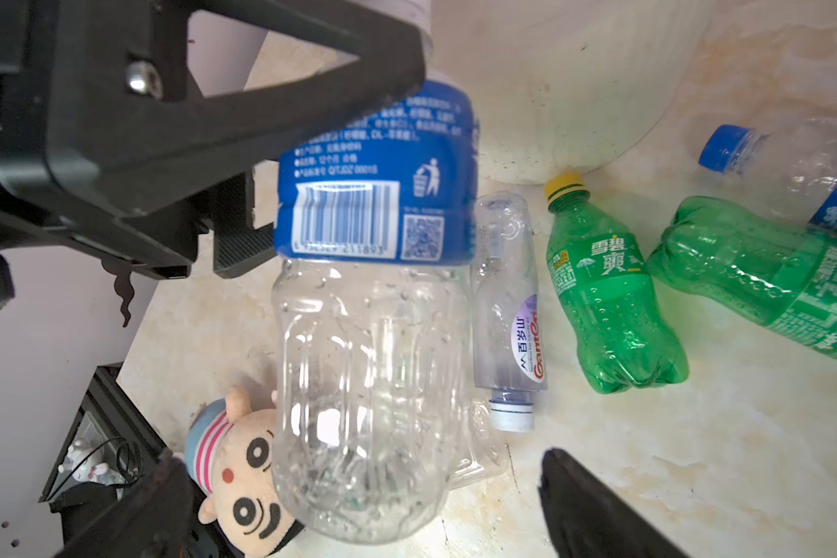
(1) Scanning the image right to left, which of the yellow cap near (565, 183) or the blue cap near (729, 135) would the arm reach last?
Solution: the yellow cap
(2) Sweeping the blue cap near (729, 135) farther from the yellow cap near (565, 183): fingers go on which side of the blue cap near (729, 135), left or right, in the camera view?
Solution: left
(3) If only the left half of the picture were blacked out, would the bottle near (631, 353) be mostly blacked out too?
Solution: no
